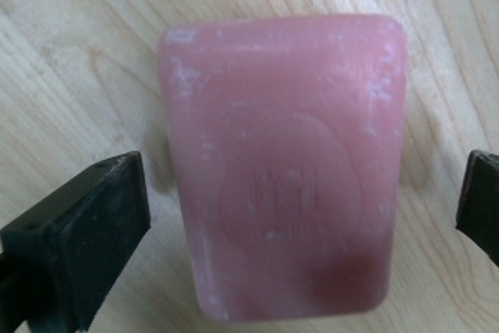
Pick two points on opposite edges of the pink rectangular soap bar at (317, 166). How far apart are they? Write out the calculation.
Actual size ≈ 4.7 cm
Endpoints: (177, 174), (399, 162)
Size in the image = sqrt((399 - 177)^2 + (174 - 162)^2) = 222 px
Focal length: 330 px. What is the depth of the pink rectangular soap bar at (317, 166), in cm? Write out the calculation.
Distance = focal length * actual size / size in the image = 330 * 4.7 / 222 = 7.0 cm
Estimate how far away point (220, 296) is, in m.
0.08
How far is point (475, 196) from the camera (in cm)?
7.9
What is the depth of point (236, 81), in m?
0.06
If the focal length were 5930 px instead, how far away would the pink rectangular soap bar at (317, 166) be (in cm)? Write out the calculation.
Distance = focal length * actual size / size in the image = 5930 * 4.7 / 222 = 125.5 cm
